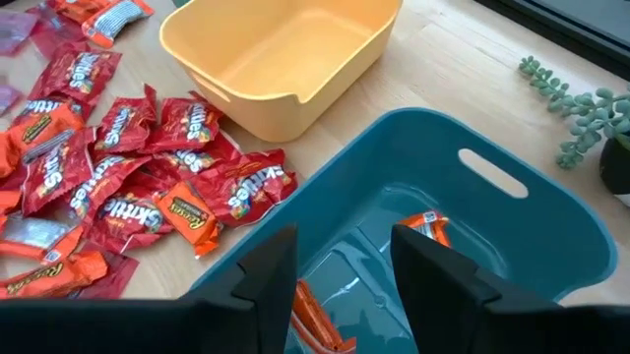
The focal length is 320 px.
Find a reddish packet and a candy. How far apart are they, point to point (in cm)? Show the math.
Reddish packet: pixel (130, 117), depth: about 30.6 cm
Candy: pixel (184, 209), depth: about 25.1 cm
Offset in the image plane: about 11.3 cm
Depth offset = 30.6 - 25.1 = 5.5 cm
Straight-line distance = sqrt(offset in the image plane^2 + depth offset^2) = sqrt(11.3^2 + 5.5^2) = 12.6 cm
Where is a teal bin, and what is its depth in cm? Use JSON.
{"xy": [536, 237], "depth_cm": 19.8}
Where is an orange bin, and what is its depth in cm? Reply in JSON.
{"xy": [272, 54], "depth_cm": 35.1}
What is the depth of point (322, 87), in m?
0.260
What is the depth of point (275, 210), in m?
0.178
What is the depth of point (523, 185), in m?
0.201
